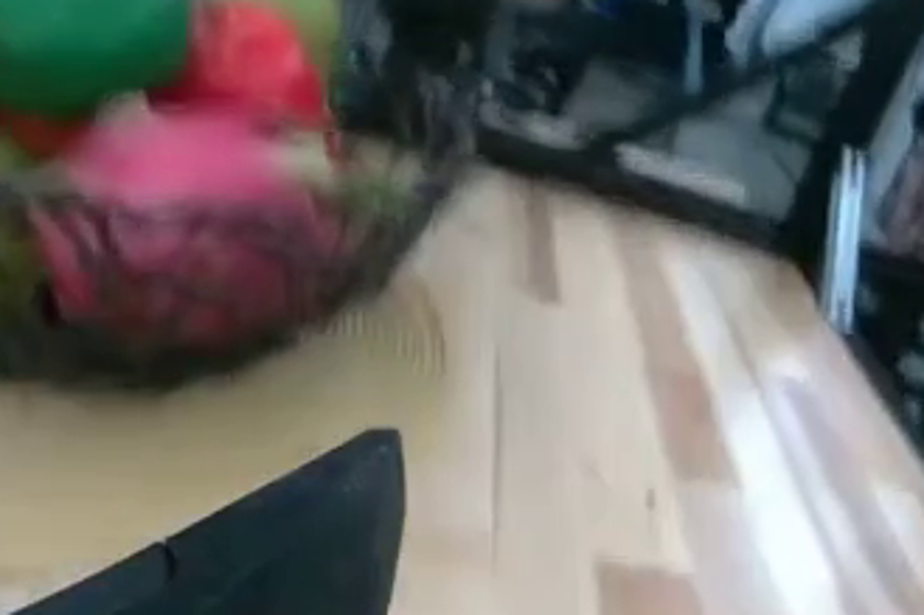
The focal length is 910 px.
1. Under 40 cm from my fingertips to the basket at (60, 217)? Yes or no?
Yes
